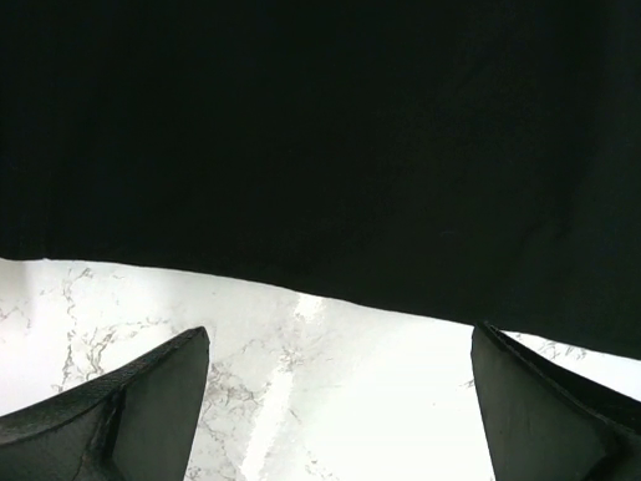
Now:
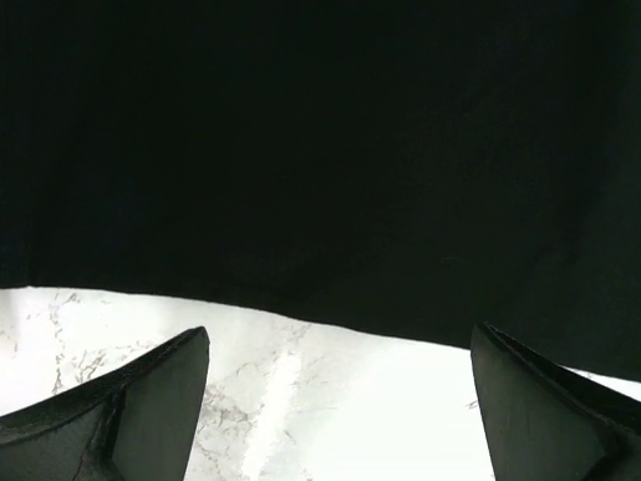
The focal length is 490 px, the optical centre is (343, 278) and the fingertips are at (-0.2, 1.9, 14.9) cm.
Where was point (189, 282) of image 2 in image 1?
[199, 257]
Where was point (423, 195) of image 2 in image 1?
[421, 170]
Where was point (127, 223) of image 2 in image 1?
[141, 197]
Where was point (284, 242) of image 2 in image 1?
[290, 216]
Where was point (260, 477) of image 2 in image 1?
[266, 459]
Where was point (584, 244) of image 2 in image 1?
[574, 218]
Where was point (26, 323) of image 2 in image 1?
[40, 298]
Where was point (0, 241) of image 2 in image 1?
[20, 211]
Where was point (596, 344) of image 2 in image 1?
[589, 319]
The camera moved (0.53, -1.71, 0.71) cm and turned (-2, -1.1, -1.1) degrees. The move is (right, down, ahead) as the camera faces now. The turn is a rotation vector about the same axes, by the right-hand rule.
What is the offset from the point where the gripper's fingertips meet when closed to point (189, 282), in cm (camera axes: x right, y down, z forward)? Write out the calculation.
Match in image 1: (199, 257)
Lens distortion: small
Without the rotation = (199, 257) rotated by (2, 1.1, 1.1) degrees = (209, 237)
Shift in y = 237 - 282 = -45 px
Pixels from centre = 237 - 278 = -41 px
Depth = (focal length * move down - pixels from centre * move ahead) / shift = (490 * (-1.71) - (-41) * 0.71) / (-45) = (-837.9 - (-29.11)) / (-45) = -808.79 / (-45) = 18.0 cm
Right of the camera = (x - centre x) * depth / focal length = (189 - 343) * 18.0 / 490 = -5.7 cm
Down from the camera = (y - centre y) * depth / focal length = (282 - 278) * 18.0 / 490 = 0.1 cm
Offset = (right, down, depth) - fingertips = (-5.7, 0.1, 18.0) - (-0.2, 1.9, 14.9) = (-5.5, -1.8, 3.1) cm
Is that point where the fingertips would close? no
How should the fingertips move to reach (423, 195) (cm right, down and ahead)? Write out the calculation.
Match in image 1: (421, 170)
Lens distortion: small
Without the rotation = (421, 170) rotated by (2, 1.1, 1.1) degrees = (434, 153)
Shift in y = 153 - 195 = -42 px
Pixels from centre = 153 - 278 = -125 px
Depth = (focal length * move down - pixels from centre * move ahead) / shift = (490 * (-1.71) - (-125) * 0.71) / (-42) = (-837.9 - (-88.75)) / (-42) = -749.15 / (-42) = 17.8 cm
Right of the camera = (x - centre x) * depth / focal length = (423 - 343) * 17.8 / 490 = 2.9 cm
Down from the camera = (y - centre y) * depth / focal length = (195 - 278) * 17.8 / 490 = -3.0 cm
Offset = (right, down, depth) - fingertips = (2.9, -3.0, 17.8) - (-0.2, 1.9, 14.9) = (3.1, -4.9, 2.9) cm
Is that point where the fingertips would close? no
